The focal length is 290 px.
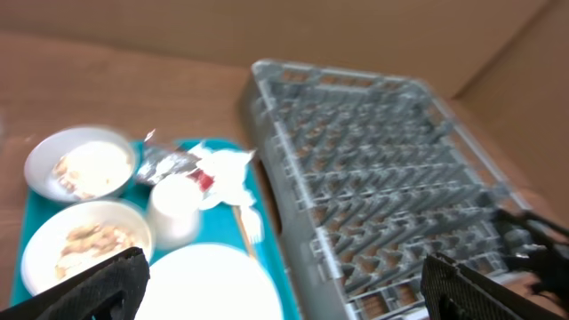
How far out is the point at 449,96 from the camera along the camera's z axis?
3.351ft

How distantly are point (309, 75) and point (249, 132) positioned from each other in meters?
0.189

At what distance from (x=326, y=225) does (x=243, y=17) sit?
1.507 ft

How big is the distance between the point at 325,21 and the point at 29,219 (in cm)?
65.0

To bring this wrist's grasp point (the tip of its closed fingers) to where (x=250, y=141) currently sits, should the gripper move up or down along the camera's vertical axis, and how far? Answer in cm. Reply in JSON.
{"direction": "up", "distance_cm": 7.1}

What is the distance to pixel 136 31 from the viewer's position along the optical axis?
0.581 m

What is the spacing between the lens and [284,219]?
449 mm

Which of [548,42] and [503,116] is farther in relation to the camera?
[503,116]

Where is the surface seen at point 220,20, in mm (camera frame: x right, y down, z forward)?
(-135, -296, 604)

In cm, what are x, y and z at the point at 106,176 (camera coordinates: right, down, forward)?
(-25.2, 2.2, 40.4)

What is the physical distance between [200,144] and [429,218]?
1.557ft

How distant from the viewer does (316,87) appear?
653 millimetres

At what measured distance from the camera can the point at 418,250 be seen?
527mm

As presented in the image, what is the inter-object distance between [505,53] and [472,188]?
1.782 feet

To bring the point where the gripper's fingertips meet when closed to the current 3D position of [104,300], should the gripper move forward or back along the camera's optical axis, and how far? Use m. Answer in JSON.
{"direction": "back", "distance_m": 0.022}

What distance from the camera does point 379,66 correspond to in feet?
2.694

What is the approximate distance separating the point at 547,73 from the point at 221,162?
946mm

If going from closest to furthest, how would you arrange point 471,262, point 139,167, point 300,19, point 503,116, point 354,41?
point 139,167
point 471,262
point 300,19
point 354,41
point 503,116

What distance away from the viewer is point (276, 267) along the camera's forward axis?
41.7 centimetres

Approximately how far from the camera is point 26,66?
0.491 metres

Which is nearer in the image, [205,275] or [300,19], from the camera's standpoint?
[205,275]

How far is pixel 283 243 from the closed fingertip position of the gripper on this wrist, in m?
0.370

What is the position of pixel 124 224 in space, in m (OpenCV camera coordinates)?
(-0.204, 0.081, 0.365)

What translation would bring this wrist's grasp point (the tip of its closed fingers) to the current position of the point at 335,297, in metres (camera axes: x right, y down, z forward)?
(0.061, 0.130, 0.250)

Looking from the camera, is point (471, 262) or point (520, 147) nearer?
point (471, 262)

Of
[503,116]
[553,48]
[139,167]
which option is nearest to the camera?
[139,167]

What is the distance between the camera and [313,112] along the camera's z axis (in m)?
0.658
